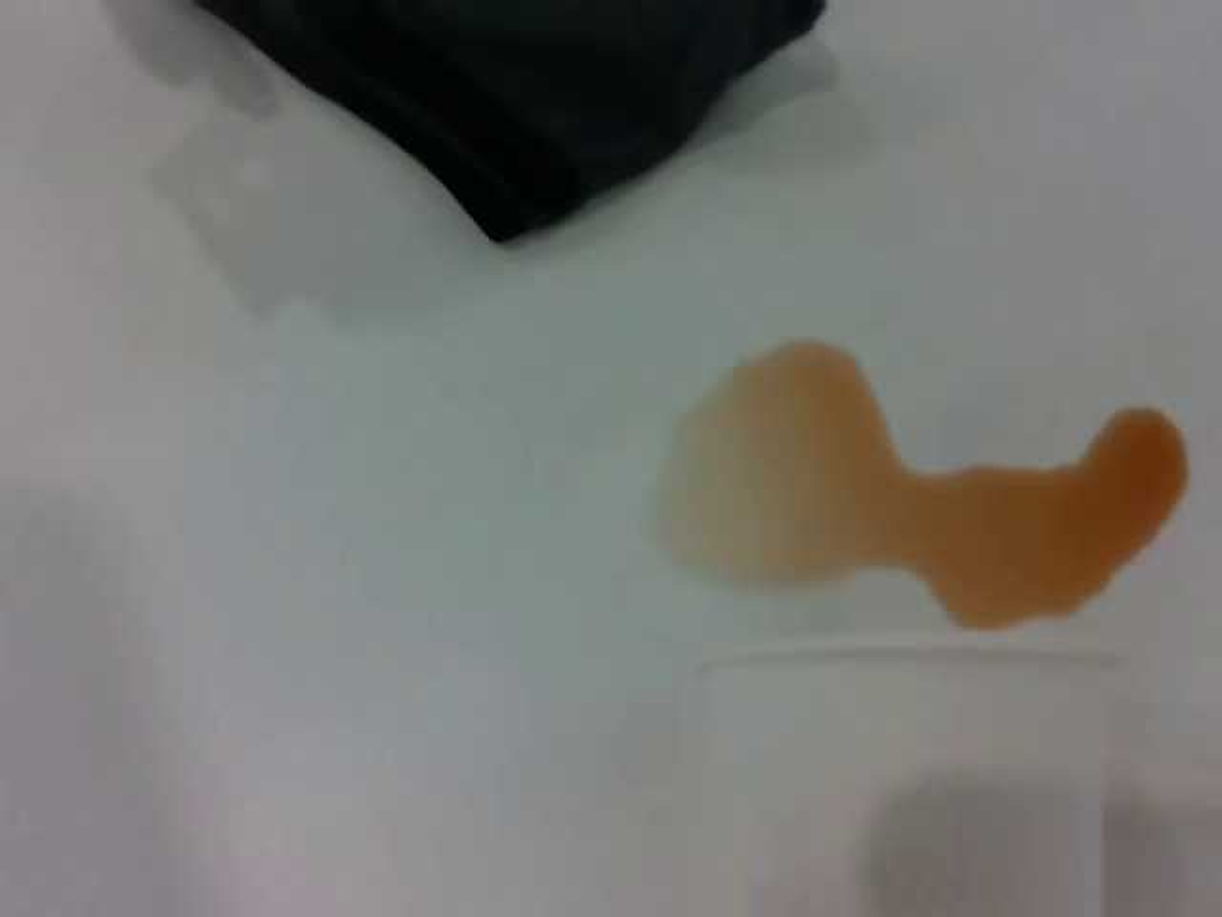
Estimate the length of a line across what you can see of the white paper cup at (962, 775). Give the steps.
True size ≈ 8.0 cm
Edges: (703, 775), (1102, 775)
Apparent size = 1102 - 703 = 399 px
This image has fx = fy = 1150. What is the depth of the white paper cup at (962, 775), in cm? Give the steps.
Distance = focal length · true size / apparent size = 1150 · 8.0 / 399 = 23.1 cm
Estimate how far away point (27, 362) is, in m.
0.265
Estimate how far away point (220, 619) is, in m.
0.246
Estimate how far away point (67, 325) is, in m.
0.268
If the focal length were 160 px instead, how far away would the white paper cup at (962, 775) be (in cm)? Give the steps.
Distance = focal length · true size / apparent size = 160 · 8.0 / 399 = 3.2 cm
